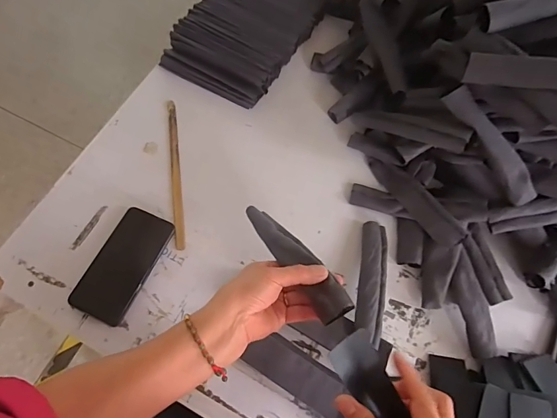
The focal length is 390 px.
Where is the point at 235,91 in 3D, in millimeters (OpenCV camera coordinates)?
(-76, -199, 669)

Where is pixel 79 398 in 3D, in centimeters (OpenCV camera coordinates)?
(-17.1, 16.4, 30.7)

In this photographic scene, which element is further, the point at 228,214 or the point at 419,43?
the point at 419,43

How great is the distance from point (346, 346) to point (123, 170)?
1.409 ft

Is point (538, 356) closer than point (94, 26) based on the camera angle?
Yes

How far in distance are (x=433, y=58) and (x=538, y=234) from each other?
28.6 cm

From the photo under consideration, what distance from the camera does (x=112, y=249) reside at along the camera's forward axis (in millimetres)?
525

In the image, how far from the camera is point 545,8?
52.2 cm

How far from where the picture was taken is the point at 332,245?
595mm

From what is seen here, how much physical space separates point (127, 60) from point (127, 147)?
133.3 cm

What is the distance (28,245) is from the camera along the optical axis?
1.705 feet

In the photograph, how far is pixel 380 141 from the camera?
666 millimetres

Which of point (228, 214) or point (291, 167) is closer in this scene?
point (228, 214)

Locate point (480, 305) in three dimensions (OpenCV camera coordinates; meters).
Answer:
(0.265, 0.131, 0.552)

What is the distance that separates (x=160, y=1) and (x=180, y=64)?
164.5cm

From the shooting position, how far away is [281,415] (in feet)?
1.577

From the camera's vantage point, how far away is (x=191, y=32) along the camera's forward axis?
2.215ft

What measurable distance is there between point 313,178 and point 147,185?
0.267 m

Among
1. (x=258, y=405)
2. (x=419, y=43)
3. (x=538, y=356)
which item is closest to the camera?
(x=258, y=405)

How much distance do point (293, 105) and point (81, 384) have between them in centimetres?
55.8

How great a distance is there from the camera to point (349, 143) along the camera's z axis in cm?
67.6

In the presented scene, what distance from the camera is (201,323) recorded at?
357mm

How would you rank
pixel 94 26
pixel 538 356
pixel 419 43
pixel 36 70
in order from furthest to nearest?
pixel 94 26 → pixel 36 70 → pixel 419 43 → pixel 538 356
